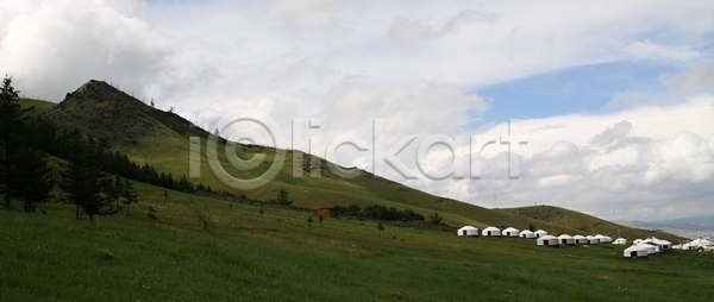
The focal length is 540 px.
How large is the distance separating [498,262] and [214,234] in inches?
1057

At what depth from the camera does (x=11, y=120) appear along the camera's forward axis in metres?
39.3

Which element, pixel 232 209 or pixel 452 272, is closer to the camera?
pixel 452 272

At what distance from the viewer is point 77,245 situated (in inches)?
818

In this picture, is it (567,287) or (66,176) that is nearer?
(567,287)

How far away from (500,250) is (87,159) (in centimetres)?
4990

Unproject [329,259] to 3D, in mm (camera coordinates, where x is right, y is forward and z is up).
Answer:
(-1649, 32062, -6422)

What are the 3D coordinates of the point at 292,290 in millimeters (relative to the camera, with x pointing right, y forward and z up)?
(-2513, 21062, -5418)

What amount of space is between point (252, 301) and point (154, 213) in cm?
4142

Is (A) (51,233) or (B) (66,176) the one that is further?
(B) (66,176)

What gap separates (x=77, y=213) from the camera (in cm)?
4278

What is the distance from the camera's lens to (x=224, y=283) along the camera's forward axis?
1972cm

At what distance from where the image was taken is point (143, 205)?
207ft

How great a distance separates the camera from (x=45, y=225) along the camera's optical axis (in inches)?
984

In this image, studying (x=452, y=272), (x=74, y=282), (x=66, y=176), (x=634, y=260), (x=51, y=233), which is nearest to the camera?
(x=74, y=282)

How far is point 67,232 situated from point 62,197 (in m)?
27.1

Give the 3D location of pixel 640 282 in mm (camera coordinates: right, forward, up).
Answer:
(23544, 45094, -10908)

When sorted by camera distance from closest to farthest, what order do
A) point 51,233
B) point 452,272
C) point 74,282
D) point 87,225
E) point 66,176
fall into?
point 74,282, point 51,233, point 87,225, point 452,272, point 66,176

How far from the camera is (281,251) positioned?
32.6m

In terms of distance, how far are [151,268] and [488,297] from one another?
1703cm

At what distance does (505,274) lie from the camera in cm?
3575

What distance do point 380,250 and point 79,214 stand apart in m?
25.7

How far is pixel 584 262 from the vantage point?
208 ft
